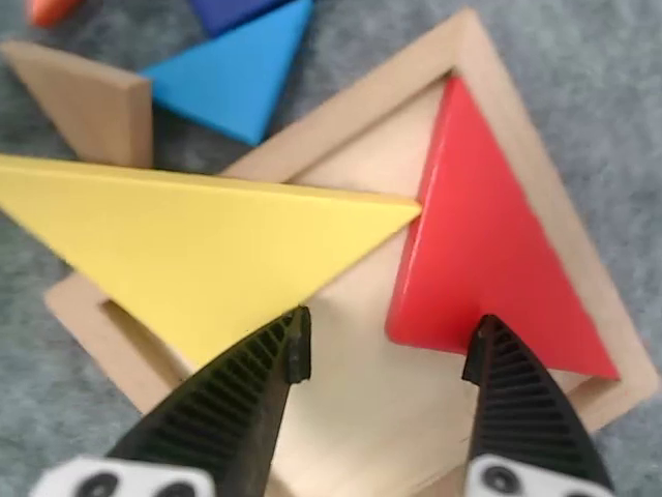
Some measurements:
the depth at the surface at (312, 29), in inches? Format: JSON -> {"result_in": 4.6}
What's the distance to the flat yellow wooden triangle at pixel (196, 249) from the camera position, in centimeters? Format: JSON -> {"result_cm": 11.1}
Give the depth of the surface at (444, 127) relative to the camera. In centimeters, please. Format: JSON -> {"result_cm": 11.7}
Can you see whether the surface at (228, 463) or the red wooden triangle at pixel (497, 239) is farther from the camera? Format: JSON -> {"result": "red wooden triangle at pixel (497, 239)"}
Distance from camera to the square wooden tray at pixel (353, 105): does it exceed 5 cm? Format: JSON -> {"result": true}
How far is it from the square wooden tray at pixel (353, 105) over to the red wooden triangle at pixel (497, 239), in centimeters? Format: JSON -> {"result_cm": 5.2}
